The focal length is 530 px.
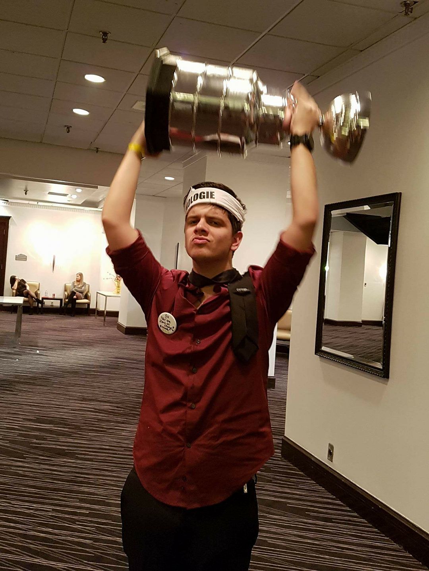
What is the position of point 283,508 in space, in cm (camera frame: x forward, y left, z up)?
(341, -45, -143)

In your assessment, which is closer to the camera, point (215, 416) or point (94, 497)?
point (215, 416)

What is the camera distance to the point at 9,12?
3436mm

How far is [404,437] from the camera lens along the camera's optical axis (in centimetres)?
302

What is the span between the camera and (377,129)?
338cm

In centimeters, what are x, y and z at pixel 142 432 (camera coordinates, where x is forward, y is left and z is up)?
(139, 19, -38)

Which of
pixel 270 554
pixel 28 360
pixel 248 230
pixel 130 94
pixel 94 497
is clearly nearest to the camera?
pixel 270 554

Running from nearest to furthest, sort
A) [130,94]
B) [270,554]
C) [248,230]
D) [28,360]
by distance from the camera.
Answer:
[270,554]
[130,94]
[248,230]
[28,360]

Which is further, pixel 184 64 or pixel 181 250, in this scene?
pixel 181 250

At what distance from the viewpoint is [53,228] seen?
629 inches

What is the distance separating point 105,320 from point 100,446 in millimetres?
9229

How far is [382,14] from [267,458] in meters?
2.70

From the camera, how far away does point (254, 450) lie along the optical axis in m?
1.33

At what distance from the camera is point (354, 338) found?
3.50 m

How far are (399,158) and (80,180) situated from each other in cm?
542

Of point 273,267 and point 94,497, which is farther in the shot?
point 94,497

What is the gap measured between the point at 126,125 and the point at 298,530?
15.3 feet

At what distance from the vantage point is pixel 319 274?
13.1 ft

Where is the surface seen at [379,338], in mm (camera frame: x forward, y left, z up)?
(3229, -1005, -325)

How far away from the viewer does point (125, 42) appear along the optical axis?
3770 mm

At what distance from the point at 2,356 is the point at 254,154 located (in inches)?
189

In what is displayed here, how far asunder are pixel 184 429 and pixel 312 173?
700 millimetres

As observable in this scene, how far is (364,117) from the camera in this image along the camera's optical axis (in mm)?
1250
